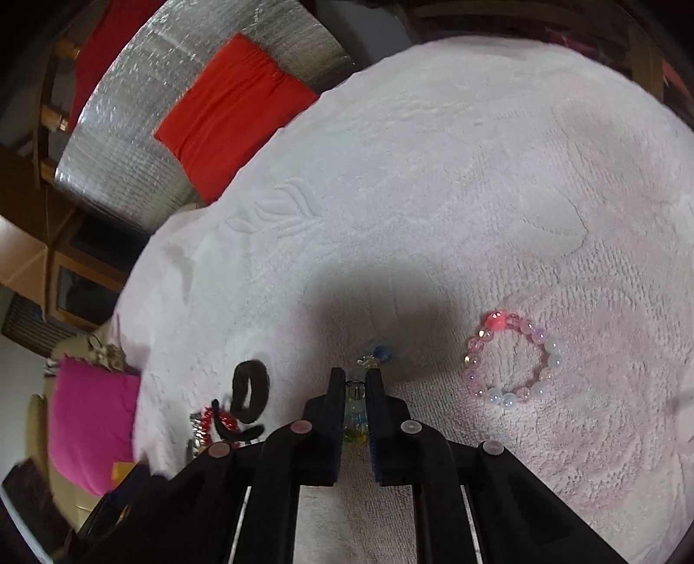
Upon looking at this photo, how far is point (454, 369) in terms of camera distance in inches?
4.76

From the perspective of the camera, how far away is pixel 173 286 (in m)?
0.419

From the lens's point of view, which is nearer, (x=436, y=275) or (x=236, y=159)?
(x=436, y=275)

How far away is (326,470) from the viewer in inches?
2.60

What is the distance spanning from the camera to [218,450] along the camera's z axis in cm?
6.4

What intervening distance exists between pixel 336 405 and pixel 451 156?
0.589 feet

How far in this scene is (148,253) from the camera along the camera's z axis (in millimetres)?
515

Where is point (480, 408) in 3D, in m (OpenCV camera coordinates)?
(0.060, 0.048, 0.107)

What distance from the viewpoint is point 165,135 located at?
1.803ft

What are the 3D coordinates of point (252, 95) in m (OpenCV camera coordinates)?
(-0.247, -0.525, 0.479)

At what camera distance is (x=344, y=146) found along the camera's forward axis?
0.249 m

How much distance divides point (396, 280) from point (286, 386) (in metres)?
0.102

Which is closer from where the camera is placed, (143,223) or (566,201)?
(566,201)

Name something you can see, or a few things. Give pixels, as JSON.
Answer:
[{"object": "multicoloured beaded bracelet", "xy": [356, 411]}, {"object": "magenta cloth", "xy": [90, 416]}]

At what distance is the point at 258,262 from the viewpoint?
9.94 inches

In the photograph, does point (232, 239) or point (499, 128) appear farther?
point (232, 239)

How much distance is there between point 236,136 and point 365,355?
2.129 feet

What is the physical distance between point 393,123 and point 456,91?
7.8 centimetres
